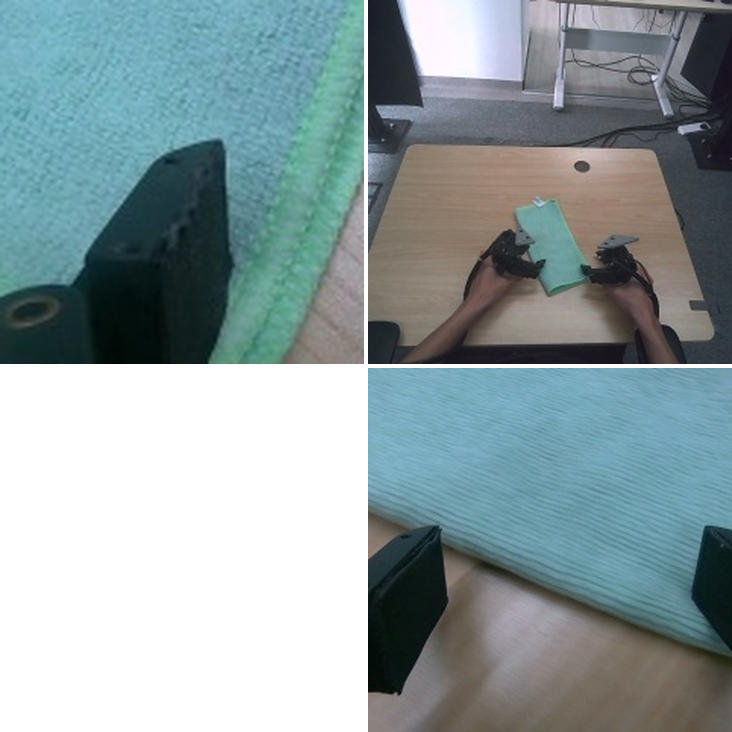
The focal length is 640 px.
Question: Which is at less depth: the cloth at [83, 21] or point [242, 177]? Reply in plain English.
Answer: Point [242, 177], I think.

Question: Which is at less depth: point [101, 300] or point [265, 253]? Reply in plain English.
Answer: Point [101, 300], I think.

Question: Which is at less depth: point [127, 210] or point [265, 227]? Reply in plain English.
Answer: Point [127, 210], I think.

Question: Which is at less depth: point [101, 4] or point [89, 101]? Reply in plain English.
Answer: Point [89, 101], I think.

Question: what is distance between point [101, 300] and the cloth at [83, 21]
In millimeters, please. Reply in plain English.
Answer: Roughly 72 mm in a straight line.

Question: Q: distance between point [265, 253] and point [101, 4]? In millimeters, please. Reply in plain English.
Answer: Estimated: 64 mm.

